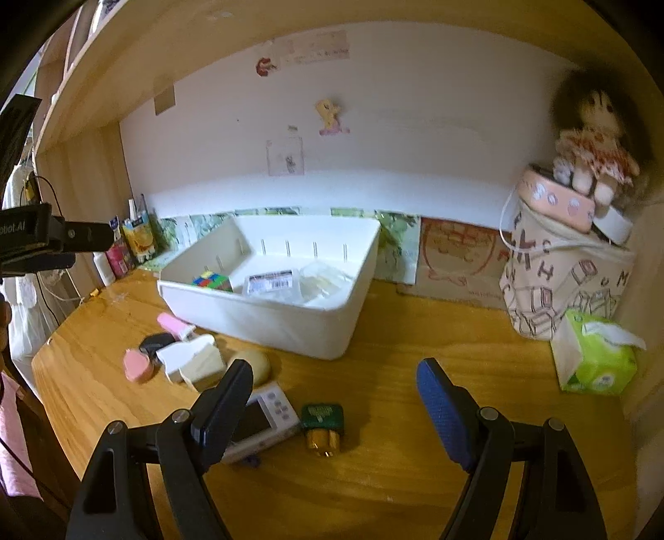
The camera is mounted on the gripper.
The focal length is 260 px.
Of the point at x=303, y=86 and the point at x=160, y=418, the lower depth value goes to the point at x=160, y=418.
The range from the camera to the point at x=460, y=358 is 28.0 centimeters.
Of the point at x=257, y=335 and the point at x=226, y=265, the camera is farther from the point at x=226, y=265.
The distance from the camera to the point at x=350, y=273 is 43.8 centimeters.
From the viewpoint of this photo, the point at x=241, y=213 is 48.8 centimeters away.
